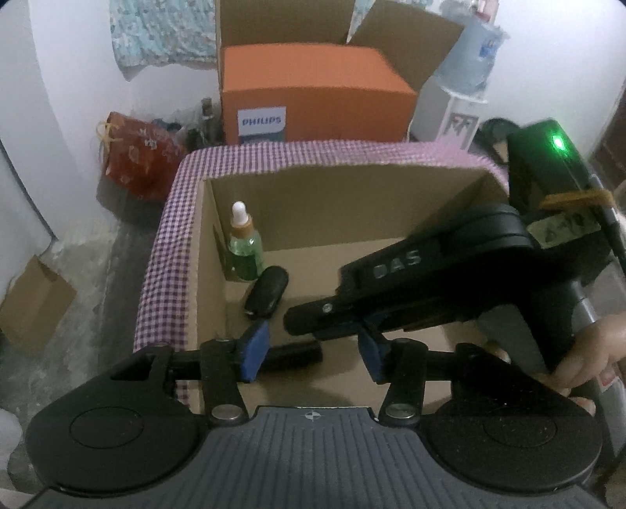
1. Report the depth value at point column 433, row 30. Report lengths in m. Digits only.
0.478
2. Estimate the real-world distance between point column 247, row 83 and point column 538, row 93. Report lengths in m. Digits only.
1.929
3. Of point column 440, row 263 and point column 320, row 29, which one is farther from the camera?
point column 320, row 29
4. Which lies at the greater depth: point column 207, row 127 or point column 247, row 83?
point column 207, row 127
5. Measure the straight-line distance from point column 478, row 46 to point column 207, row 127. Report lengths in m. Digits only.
1.212
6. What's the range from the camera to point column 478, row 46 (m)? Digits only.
0.847
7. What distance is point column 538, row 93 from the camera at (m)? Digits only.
1.264
